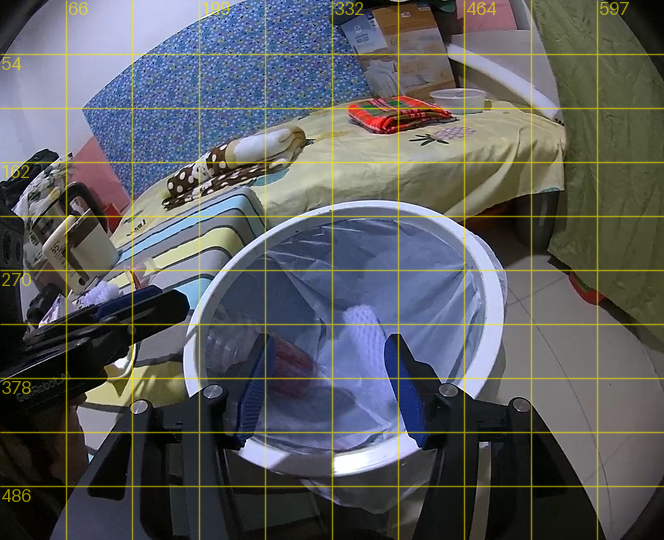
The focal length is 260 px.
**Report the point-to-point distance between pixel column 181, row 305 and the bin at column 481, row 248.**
about 7.8 inches

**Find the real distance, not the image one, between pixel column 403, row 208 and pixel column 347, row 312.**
about 5.7 inches

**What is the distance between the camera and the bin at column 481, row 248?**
about 6.6 inches

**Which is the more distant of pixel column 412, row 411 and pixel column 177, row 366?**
pixel column 177, row 366

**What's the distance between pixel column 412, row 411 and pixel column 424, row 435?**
about 0.5 inches

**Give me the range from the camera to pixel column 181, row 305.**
about 5.0 inches

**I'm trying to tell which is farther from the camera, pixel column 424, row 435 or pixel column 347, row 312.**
pixel column 347, row 312

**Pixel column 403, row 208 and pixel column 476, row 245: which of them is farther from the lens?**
pixel column 403, row 208

